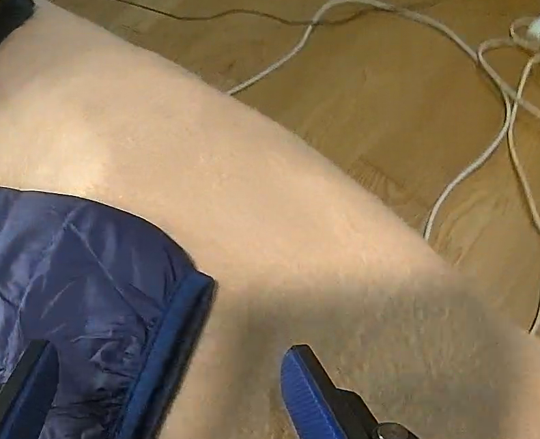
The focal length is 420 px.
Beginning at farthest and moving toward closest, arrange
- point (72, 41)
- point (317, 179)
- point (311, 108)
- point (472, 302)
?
point (311, 108)
point (72, 41)
point (317, 179)
point (472, 302)

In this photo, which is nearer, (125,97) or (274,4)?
(125,97)

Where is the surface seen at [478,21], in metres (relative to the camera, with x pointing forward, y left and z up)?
(0.637, -0.407, 0.348)

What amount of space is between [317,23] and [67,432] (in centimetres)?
77.1

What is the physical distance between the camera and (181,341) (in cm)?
15.0

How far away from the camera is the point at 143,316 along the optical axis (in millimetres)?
155

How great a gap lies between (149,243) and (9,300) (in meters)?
0.077

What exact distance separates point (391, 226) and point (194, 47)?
2.361ft

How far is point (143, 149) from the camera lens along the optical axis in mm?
198

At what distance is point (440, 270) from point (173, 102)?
0.503 ft

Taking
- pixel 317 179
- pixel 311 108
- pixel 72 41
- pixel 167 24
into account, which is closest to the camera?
pixel 317 179

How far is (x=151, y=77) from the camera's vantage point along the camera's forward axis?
223 mm

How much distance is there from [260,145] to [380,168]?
1.408 ft

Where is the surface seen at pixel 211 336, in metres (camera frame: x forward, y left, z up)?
(0.153, 0.021, -0.044)

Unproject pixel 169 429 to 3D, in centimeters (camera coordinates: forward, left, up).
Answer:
(14.0, 3.4, -7.9)

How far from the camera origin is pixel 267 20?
744mm

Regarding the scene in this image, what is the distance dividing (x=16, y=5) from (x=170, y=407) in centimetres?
42.2

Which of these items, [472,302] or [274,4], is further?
[274,4]

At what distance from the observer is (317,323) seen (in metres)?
0.146

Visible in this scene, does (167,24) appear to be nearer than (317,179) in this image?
No

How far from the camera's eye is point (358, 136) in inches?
24.04

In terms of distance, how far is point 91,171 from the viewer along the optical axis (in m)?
0.200

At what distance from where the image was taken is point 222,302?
6.22 inches
